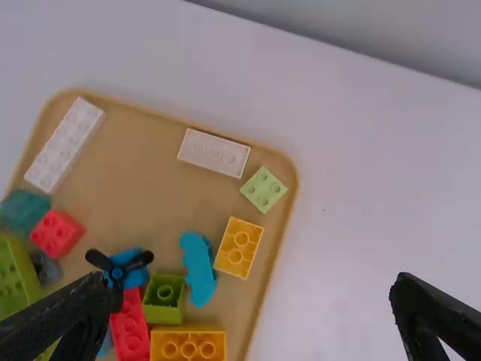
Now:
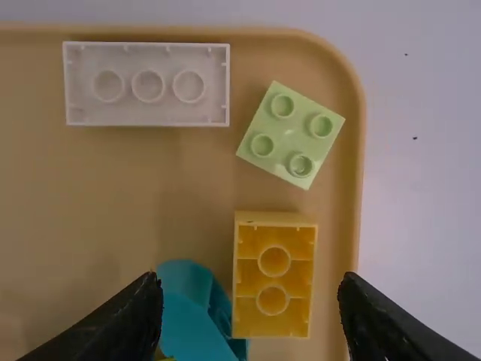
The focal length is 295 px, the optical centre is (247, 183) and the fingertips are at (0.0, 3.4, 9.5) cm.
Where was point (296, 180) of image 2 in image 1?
[260, 208]
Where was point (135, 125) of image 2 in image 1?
[203, 166]
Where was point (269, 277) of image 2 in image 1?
[237, 245]
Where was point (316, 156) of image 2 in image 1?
[271, 200]
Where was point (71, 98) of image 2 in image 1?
[182, 149]
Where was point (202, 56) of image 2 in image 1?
[239, 149]
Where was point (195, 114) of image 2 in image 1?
[228, 169]
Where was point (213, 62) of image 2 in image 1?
[242, 152]
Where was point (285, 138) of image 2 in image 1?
[260, 189]
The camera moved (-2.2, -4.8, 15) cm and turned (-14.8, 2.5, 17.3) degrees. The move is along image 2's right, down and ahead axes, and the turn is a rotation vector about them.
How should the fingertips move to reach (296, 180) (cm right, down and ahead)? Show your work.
Same point in image 1: (260, 208)
Lens distortion: small
Without the rotation = (260, 208) rotated by (14.8, -2.5, -17.3) degrees = (243, 129)
Parallax in x = 243 - 296 = -53 px
Pixels from centre = 243 - 247 = -4 px
Depth = (focal length * move right - pixels from centre * move ahead) / parallax = (295 * (-2.2) - (-4) * 15) / (-53) = (-649 - (-60)) / (-53) = -589 / (-53) = 11.1 cm
Right of the camera = (x - centre x) * depth / focal length = (296 - 247) * 11.1 / 295 = 1.8 cm
Down from the camera = (y - centre y) * depth / focal length = (180 - 183) * 11.1 / 295 = -0.1 cm
From the fingertips = (right, down, depth) - fingertips = (1.8, -0.1, 11.1) - (0.0, 3.4, 9.5) = (1.8, -3.5, 1.6) cm
Between the fingers? no
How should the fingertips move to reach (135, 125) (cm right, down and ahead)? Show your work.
Same point in image 1: (203, 166)
Lens distortion: small
Without the rotation = (203, 166) rotated by (14.8, -2.5, -17.3) degrees = (173, 104)
Parallax in x = 173 - 135 = 38 px
Pixels from centre = 173 - 247 = -74 px
Depth = (focal length * move right - pixels from centre * move ahead) / parallax = (295 * (-2.2) - (-74) * 15) / 38 = (-649 - (-1110)) / 38 = 461 / 38 = 12.1 cm
Right of the camera = (x - centre x) * depth / focal length = (135 - 247) * 12.1 / 295 = -4.6 cm
Down from the camera = (y - centre y) * depth / focal length = (125 - 183) * 12.1 / 295 = -2.4 cm
From the fingertips = (right, down, depth) - fingertips = (-4.6, -2.4, 12.1) - (0.0, 3.4, 9.5) = (-4.6, -5.8, 2.6) cm
Between the fingers? no
